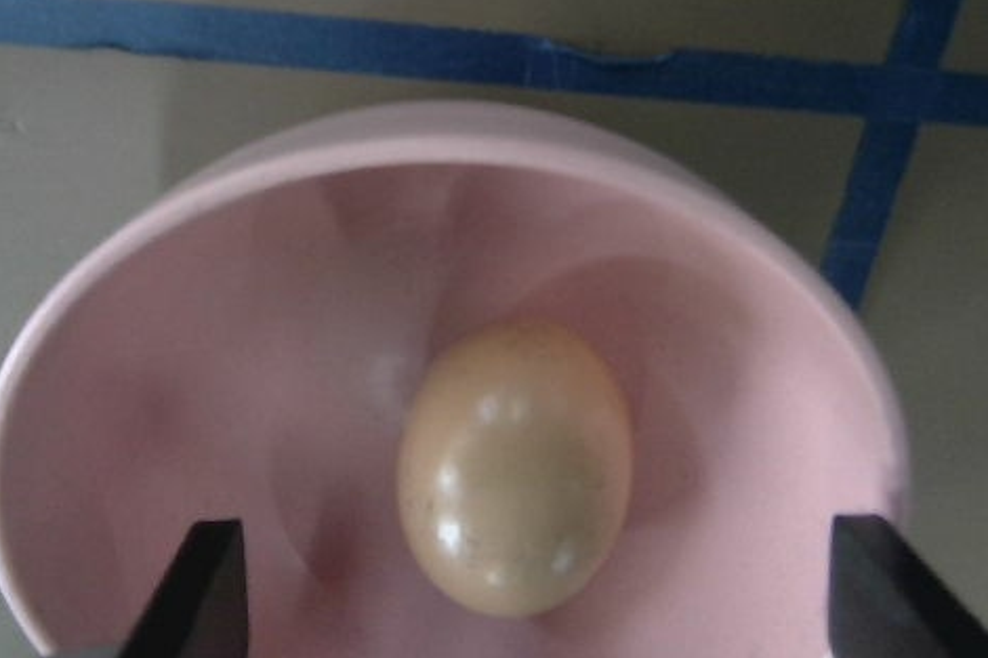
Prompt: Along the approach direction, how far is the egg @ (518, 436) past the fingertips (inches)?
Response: 0.4

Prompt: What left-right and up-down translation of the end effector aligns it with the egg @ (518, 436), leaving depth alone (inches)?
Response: 0.1 left; 0.6 up

